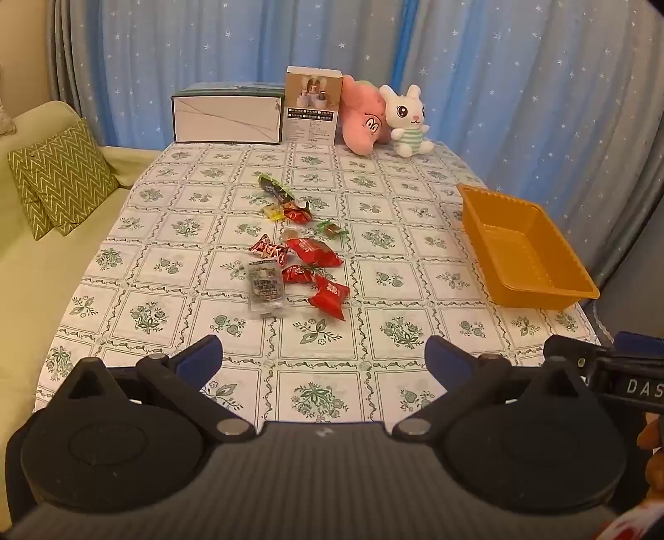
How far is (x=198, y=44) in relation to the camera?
665 millimetres

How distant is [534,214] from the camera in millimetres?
518

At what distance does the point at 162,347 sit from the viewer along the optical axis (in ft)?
0.966

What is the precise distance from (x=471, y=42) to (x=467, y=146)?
0.338m

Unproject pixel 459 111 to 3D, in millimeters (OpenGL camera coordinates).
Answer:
(387, 467, -774)

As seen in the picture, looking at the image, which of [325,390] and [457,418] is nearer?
[457,418]

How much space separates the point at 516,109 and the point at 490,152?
173 mm

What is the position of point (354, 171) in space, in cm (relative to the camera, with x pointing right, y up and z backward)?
(5.5, 20.7, -64.0)

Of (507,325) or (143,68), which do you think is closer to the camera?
(507,325)

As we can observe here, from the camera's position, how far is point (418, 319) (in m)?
0.370

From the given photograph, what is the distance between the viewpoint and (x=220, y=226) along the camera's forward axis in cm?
45.4

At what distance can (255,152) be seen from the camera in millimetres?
656

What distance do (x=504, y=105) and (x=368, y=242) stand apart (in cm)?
70.2

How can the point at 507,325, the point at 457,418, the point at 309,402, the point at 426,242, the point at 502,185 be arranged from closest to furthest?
the point at 457,418 < the point at 309,402 < the point at 507,325 < the point at 426,242 < the point at 502,185

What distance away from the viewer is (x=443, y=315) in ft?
1.241

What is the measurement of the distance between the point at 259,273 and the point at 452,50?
31.26 inches

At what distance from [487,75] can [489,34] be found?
5.28 inches

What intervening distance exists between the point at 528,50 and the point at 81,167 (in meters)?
1.447

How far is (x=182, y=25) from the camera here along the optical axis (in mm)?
623

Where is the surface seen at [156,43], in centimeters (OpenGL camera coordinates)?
(-52.0, 68.2, -64.0)

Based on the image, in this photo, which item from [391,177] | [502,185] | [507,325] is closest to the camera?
[507,325]

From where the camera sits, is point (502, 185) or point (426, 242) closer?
point (426, 242)

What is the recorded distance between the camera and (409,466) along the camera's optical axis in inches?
1.91
